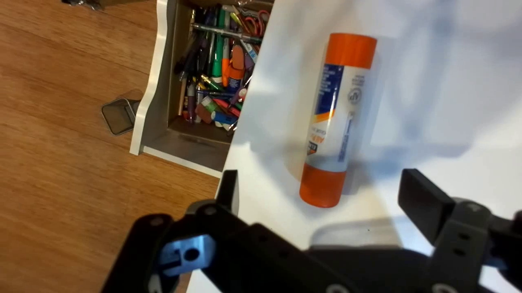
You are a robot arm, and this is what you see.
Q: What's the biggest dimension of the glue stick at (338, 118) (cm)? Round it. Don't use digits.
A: eleven centimetres
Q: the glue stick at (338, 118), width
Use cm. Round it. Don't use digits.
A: three centimetres
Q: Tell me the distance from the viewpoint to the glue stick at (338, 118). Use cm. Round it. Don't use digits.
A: eighteen centimetres
